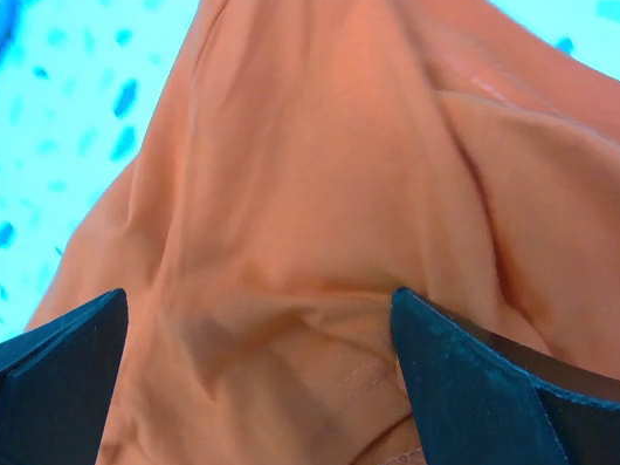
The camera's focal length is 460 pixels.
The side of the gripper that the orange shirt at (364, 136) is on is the right.
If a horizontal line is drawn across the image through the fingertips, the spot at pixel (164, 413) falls below it.
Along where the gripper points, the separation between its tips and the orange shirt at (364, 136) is 39 mm.
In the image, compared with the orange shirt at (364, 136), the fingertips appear lower.
